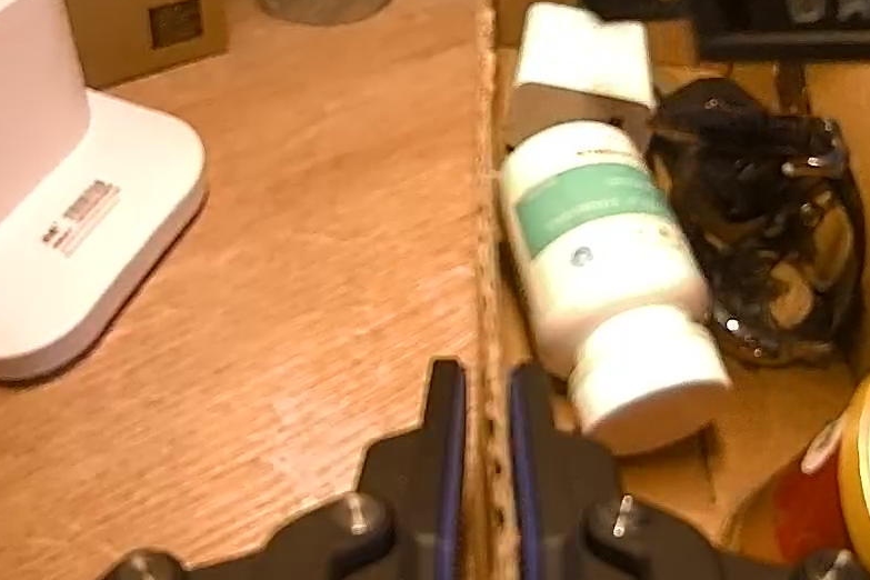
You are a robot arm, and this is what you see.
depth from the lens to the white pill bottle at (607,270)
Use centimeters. 14.4
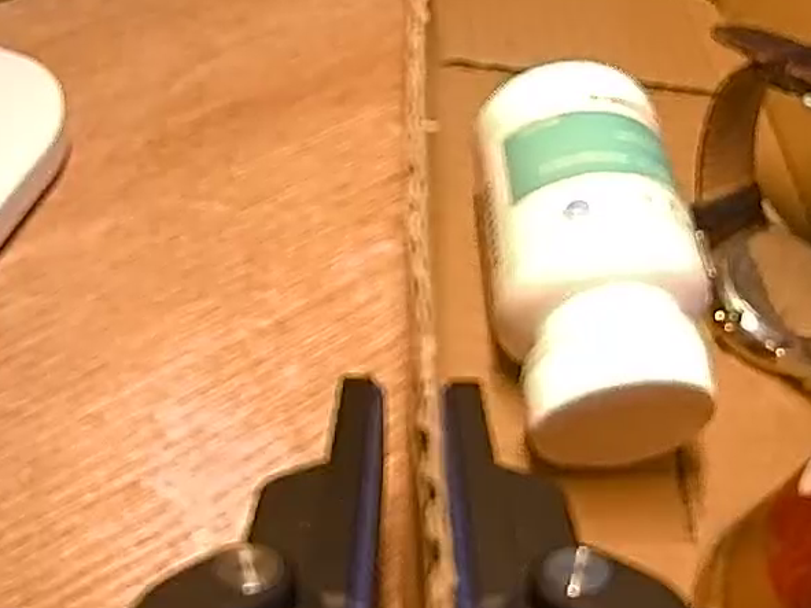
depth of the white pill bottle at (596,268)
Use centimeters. 14.3
